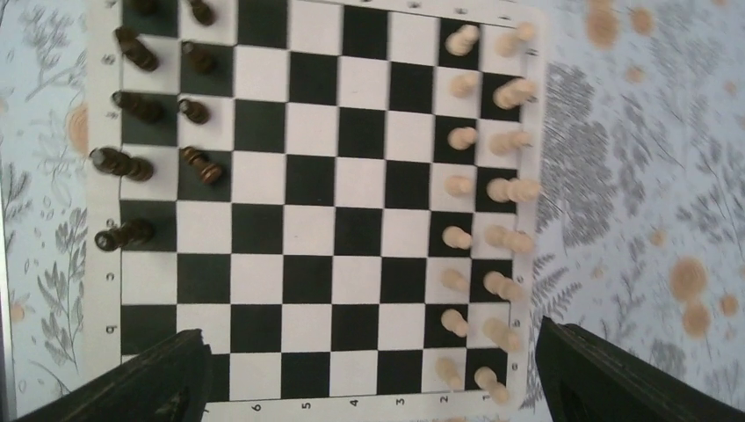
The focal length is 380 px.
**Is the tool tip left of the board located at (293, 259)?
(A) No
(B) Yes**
(A)

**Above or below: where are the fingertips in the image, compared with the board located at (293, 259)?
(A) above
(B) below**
(B)

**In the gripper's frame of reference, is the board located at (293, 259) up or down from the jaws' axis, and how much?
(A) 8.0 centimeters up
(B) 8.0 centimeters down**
(B)

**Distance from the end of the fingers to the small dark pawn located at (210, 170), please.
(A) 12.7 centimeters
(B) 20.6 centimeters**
(B)

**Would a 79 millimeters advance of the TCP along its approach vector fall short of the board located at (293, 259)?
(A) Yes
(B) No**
(A)

